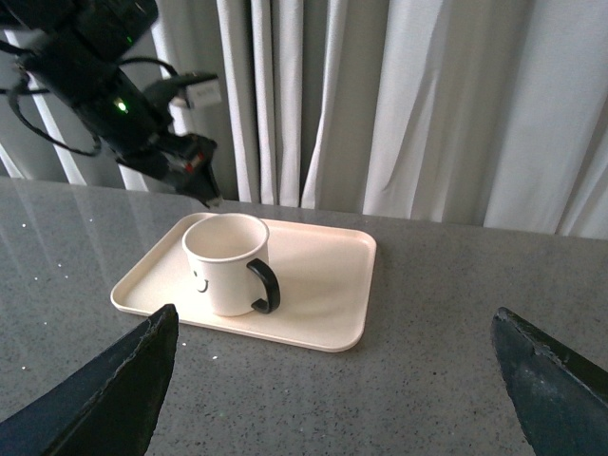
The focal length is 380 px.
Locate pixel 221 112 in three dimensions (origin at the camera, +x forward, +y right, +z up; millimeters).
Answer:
(622, -136, 198)

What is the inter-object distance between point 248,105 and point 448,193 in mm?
333

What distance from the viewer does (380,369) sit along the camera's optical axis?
0.373 meters

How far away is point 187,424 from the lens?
1.068 feet

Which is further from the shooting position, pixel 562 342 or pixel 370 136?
pixel 370 136

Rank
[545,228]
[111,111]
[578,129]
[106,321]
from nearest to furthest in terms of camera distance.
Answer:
[111,111]
[106,321]
[578,129]
[545,228]

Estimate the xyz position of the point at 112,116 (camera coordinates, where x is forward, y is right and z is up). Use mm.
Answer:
(312, -159, 97)

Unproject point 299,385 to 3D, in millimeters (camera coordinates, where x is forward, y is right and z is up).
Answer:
(358, -4, -145)

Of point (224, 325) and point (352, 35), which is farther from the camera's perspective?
point (352, 35)

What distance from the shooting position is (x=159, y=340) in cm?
8.5

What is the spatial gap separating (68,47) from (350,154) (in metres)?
0.410

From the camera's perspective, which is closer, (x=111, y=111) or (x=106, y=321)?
(x=111, y=111)

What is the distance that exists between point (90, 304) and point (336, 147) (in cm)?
40.3

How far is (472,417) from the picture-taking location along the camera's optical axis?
0.328 m

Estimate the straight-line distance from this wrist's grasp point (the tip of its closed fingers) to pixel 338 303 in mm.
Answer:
359

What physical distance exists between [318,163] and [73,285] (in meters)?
0.381

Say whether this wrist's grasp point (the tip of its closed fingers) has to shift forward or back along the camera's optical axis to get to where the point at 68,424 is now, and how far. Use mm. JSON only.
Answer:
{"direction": "back", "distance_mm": 40}

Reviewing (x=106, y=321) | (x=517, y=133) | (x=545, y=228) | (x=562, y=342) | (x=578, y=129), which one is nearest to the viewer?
(x=562, y=342)

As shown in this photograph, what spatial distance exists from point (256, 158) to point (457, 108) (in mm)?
314

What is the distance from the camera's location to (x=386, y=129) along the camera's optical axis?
53.1 cm

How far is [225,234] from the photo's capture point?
1.518ft

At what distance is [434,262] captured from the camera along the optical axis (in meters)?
0.520

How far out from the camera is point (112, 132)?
320 millimetres

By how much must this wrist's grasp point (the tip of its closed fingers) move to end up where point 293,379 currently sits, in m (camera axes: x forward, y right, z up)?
(0.263, -0.019, -0.119)

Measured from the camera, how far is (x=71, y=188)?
73.9 centimetres

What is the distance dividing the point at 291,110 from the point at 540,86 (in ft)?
1.055

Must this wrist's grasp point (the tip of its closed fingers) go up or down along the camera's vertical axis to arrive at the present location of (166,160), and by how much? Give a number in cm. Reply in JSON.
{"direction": "up", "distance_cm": 9.1}
